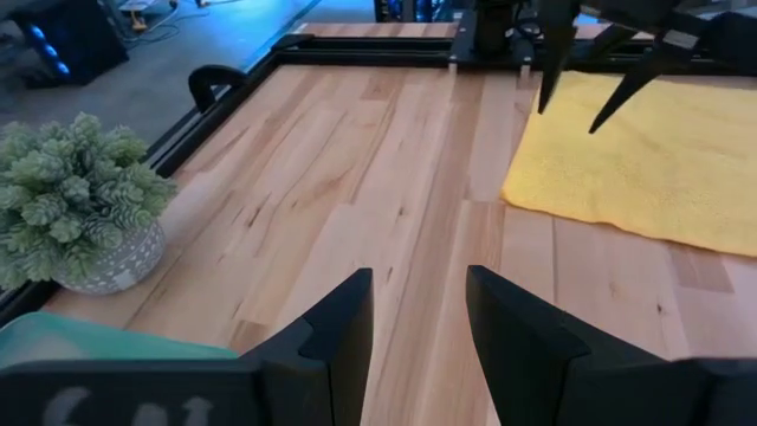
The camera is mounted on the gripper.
Prompt: How big is the sideways gap from the hand to the yellow towel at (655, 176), and which way?
Response: Close to 27.1 cm to the right.

Prompt: In this picture, how far from the camera is the yellow towel?
Response: I'd estimate 39.1 cm.

